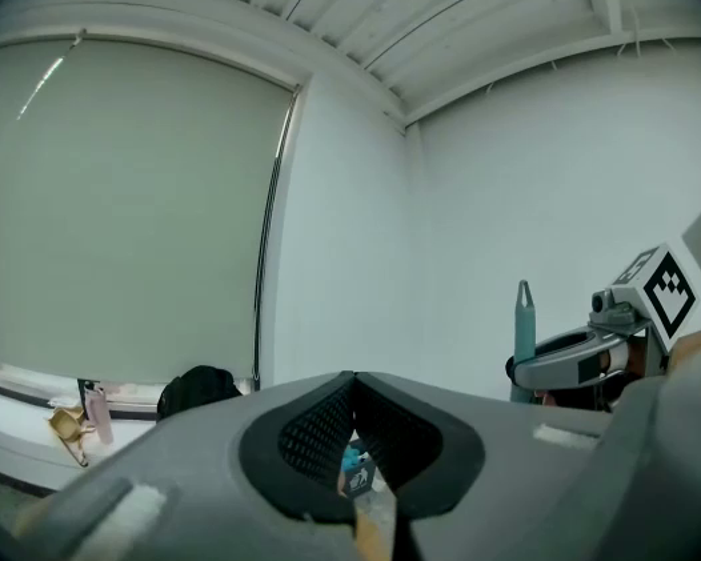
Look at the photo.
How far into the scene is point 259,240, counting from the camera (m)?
The depth is 1.022 m.
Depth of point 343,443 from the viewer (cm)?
The camera is 9.1 cm from point 343,443.
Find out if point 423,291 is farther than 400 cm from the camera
Nope
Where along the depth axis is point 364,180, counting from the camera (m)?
Approximately 1.233 m.
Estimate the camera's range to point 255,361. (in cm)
About 98.3 cm from the camera.
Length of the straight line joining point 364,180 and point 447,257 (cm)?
Around 78.0 cm.
